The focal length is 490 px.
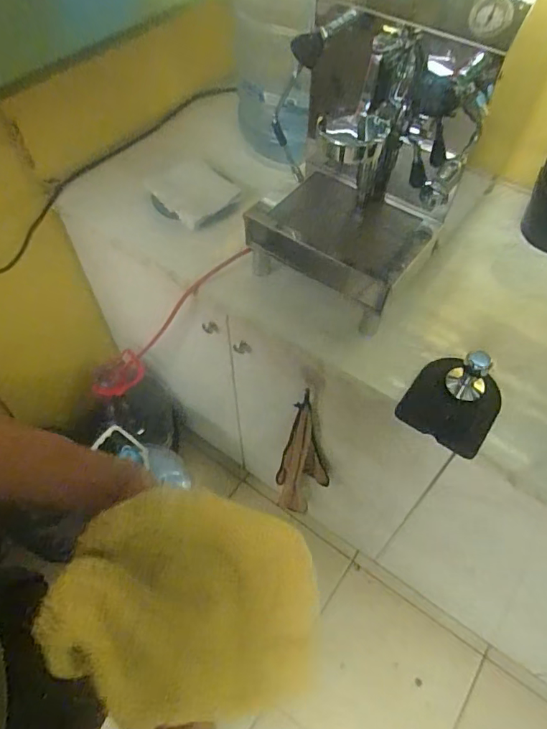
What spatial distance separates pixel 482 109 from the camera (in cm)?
61.1

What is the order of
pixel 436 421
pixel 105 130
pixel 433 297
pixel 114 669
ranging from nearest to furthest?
pixel 114 669, pixel 436 421, pixel 105 130, pixel 433 297

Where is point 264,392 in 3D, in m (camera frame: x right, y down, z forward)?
(-0.019, 0.061, 1.095)

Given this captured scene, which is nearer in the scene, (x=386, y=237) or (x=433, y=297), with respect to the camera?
(x=386, y=237)

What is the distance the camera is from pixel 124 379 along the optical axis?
1.277m

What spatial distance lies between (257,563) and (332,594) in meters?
1.032

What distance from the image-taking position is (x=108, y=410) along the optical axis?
51.45 inches

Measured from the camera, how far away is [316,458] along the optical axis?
1090 millimetres

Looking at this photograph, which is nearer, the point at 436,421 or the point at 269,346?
the point at 436,421

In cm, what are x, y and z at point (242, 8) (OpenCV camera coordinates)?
(-5.3, -62.2, 85.7)

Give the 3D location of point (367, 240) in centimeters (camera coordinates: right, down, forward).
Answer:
(15.2, -20.1, 79.6)

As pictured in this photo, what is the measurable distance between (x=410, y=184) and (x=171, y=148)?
0.579 meters

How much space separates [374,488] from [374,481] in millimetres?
25

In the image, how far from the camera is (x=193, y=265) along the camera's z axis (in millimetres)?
903

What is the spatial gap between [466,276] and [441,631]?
96.8cm

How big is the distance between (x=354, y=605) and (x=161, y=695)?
3.840 ft

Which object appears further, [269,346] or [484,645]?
[484,645]

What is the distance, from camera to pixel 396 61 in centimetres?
61.8

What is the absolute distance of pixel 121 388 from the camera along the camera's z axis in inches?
50.48

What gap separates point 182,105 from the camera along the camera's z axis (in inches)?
44.31

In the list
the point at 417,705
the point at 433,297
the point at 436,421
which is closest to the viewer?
the point at 436,421

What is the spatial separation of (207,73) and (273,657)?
110.5 cm

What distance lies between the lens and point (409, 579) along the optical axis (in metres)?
1.339
